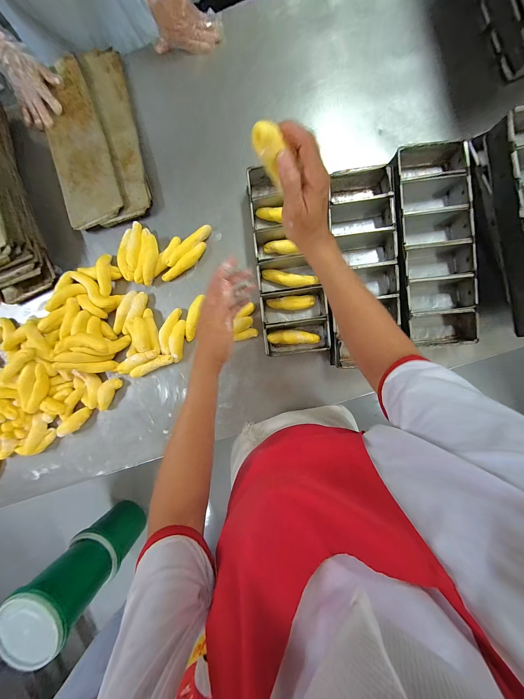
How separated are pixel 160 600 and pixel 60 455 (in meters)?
0.670

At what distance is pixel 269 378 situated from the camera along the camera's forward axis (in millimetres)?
653

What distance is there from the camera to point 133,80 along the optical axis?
0.681 m

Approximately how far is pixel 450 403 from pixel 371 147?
27.74 inches

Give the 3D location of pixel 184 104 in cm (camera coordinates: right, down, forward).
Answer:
(-21.9, -69.1, 67.5)

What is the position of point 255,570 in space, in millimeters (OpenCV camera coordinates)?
(-6, 187, 203)

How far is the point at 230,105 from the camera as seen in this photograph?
0.667 meters

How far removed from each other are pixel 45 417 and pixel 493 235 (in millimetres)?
1247

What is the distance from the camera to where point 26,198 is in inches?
26.09

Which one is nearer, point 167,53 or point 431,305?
point 431,305

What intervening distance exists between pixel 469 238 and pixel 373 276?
0.682 ft

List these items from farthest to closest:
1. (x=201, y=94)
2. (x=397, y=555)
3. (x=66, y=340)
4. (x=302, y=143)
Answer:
(x=201, y=94) > (x=66, y=340) > (x=302, y=143) > (x=397, y=555)

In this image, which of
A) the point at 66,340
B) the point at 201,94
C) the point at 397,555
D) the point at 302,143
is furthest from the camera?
the point at 201,94

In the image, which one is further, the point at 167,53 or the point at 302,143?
the point at 167,53

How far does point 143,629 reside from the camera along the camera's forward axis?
0.752ft

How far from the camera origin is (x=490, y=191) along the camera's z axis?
0.542m

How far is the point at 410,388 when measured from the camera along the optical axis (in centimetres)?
30.1

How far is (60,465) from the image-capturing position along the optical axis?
27.64 inches

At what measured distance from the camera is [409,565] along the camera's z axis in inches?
6.82

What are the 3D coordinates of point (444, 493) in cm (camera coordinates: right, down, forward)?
(15.5, 12.2, 20.3)

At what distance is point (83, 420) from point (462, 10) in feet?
5.020

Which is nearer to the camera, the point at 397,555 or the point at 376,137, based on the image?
the point at 397,555

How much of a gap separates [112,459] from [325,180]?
32.89 inches
